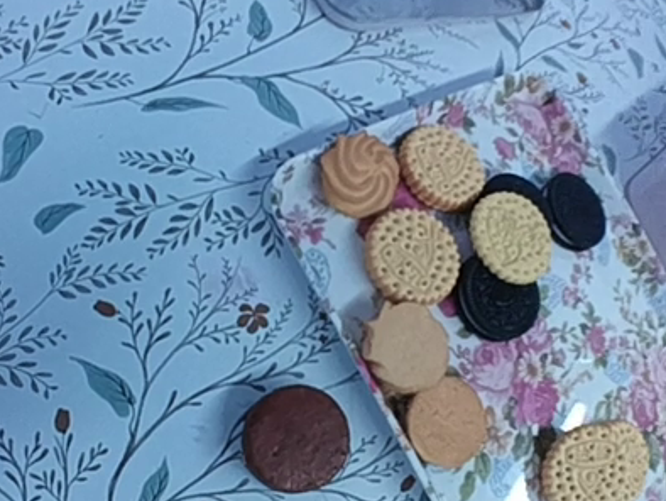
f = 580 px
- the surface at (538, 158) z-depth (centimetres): 33.5
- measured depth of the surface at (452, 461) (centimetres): 24.5
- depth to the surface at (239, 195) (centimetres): 26.4
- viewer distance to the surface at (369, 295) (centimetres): 26.6
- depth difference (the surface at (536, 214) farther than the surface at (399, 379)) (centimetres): 5.2
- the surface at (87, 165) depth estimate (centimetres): 24.4
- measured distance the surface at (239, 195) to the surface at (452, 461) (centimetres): 15.6
